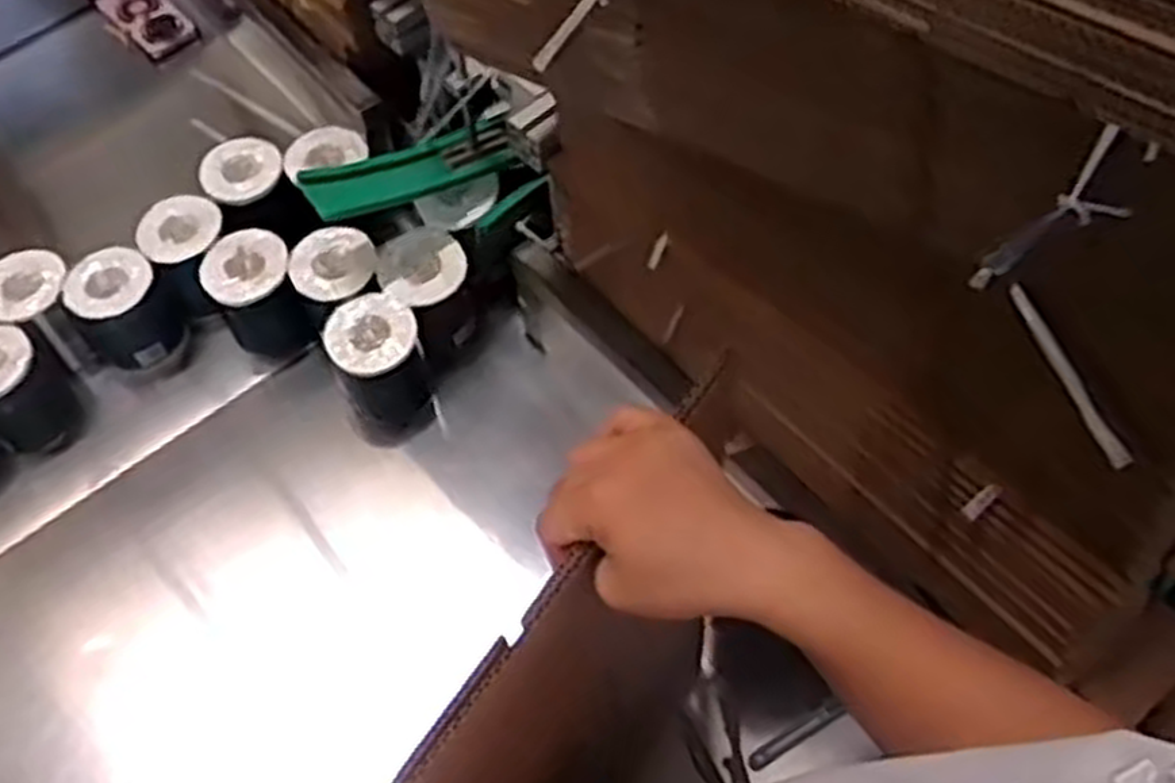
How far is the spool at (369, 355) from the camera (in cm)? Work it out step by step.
Endpoints: (352, 298), (414, 426)
Actual size: about 15.4 cm
Size in the image = sqrt((414 - 352)^2 + (426 - 298)^2) = 142 px
Focal length: about 1060 px
Depth = focal length * actual size / size in the image = 1060 * 15.4 / 142 = 115.0 cm
